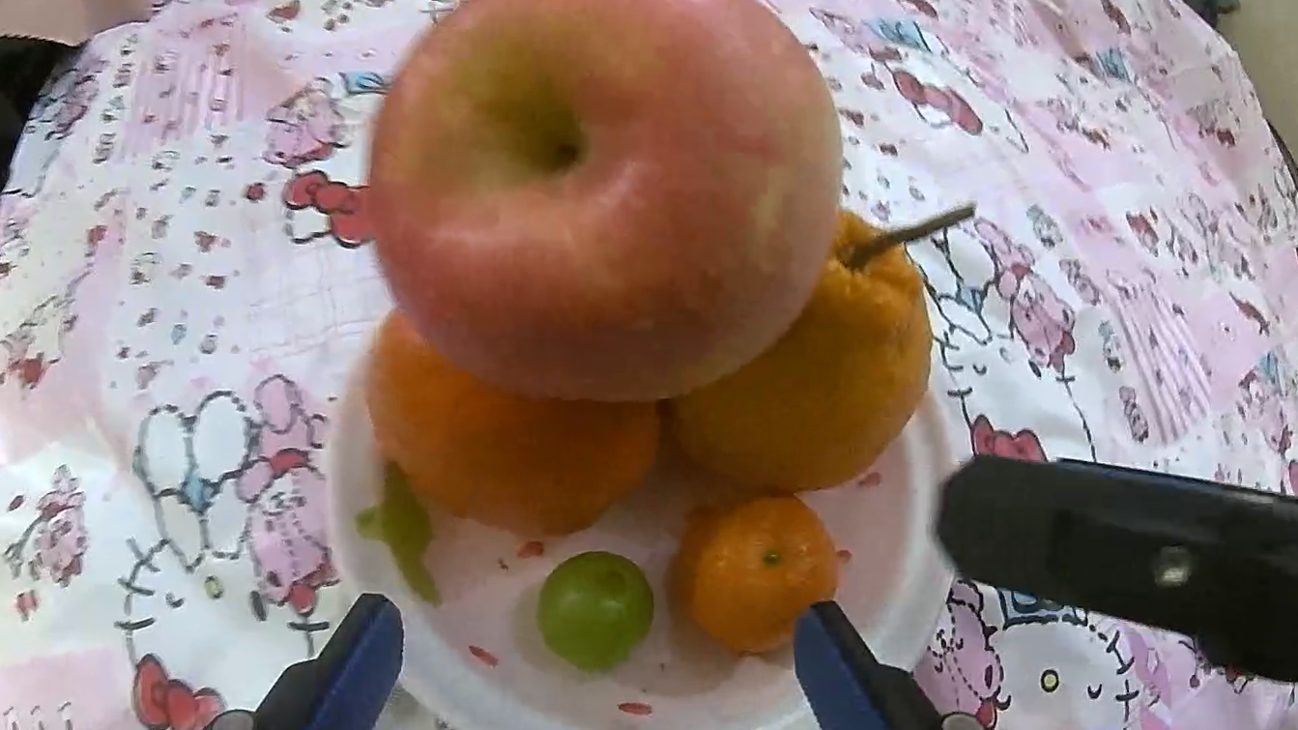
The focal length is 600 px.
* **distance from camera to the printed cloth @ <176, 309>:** 7.7 in
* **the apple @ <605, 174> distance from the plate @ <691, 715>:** 5.5 in
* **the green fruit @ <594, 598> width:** 1.2 in
